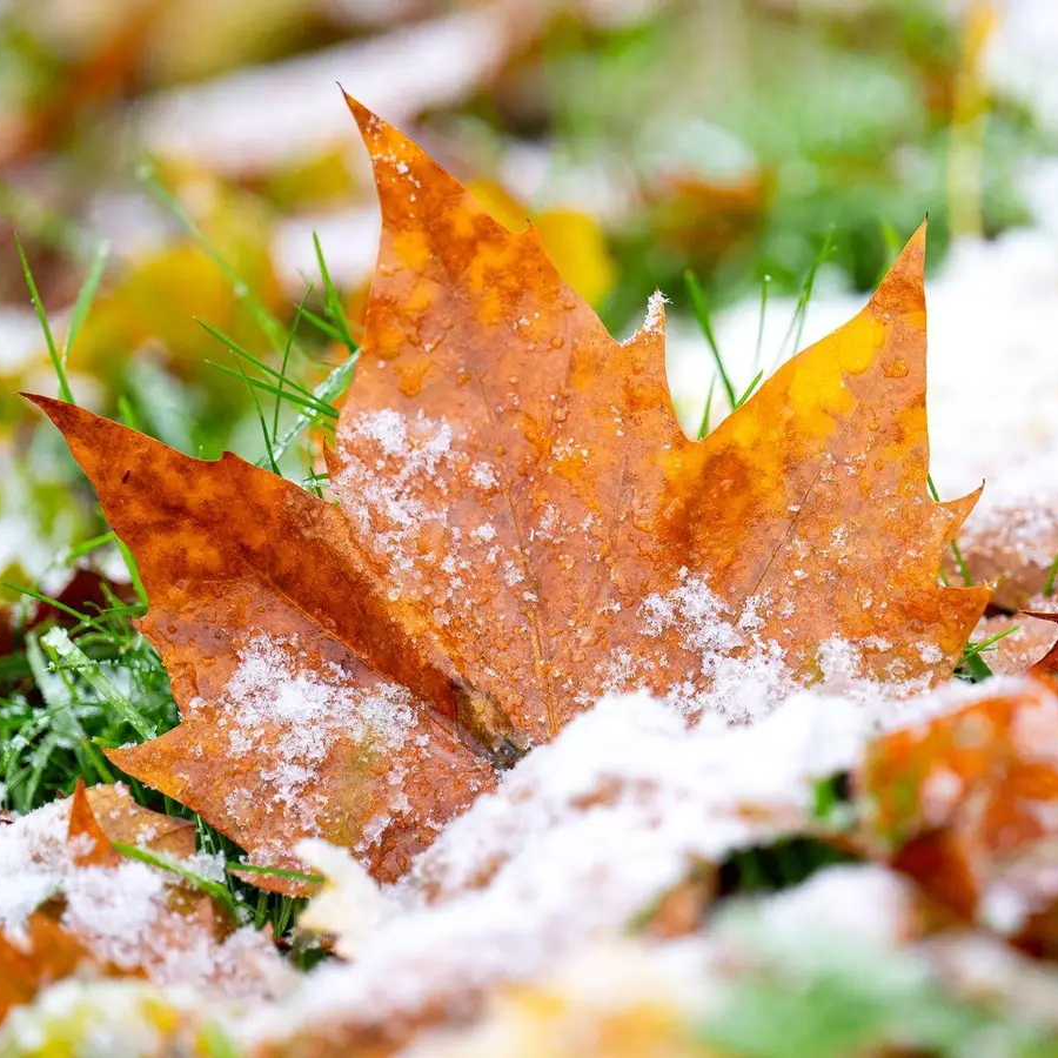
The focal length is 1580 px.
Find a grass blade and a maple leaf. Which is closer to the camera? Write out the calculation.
Grass blade: at (44, 322), depth ~ 24.8 cm
Maple leaf: at (515, 541), depth ~ 21.4 cm
Depths: 21.4 < 24.8
Closer to the camera: maple leaf
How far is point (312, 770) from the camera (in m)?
0.21
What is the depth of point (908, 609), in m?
0.21
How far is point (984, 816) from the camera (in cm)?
16.4
